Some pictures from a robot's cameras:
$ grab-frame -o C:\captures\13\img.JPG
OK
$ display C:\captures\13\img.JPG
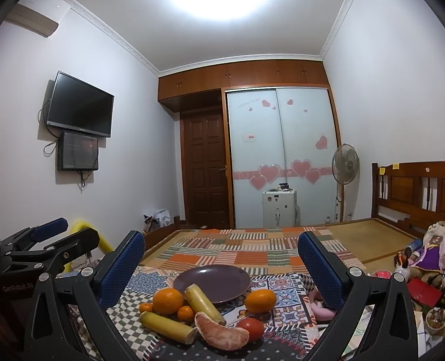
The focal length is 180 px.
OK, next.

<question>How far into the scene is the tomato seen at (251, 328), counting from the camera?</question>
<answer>0.21 meters.</answer>
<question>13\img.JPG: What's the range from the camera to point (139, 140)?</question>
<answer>2.06 meters.</answer>
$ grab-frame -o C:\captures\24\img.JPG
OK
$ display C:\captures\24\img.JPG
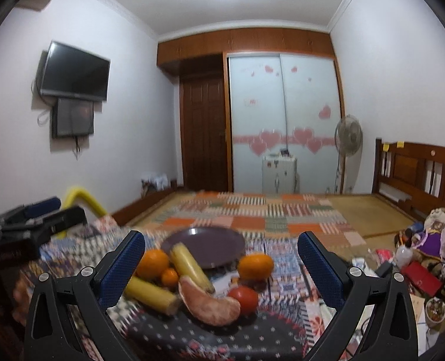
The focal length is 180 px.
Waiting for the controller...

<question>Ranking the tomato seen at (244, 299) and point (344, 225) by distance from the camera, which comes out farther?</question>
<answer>Point (344, 225).</answer>
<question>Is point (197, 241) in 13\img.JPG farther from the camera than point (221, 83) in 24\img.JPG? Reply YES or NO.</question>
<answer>NO.</answer>
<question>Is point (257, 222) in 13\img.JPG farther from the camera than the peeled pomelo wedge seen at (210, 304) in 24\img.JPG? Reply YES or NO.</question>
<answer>YES.</answer>
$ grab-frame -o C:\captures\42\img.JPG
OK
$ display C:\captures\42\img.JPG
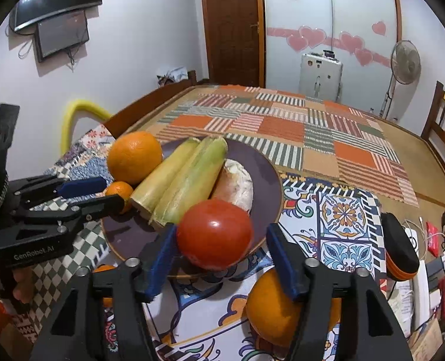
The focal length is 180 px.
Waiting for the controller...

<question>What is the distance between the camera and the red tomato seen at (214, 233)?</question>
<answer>0.10 meters.</answer>
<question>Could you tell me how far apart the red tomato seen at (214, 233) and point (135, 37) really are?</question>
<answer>1.88 meters.</answer>
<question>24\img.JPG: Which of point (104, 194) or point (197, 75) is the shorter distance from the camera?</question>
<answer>Point (104, 194).</answer>
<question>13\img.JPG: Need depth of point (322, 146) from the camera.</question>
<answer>2.10 meters.</answer>
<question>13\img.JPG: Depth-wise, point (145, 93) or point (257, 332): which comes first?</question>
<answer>Point (257, 332).</answer>
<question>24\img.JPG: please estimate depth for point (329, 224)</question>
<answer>0.85 meters.</answer>
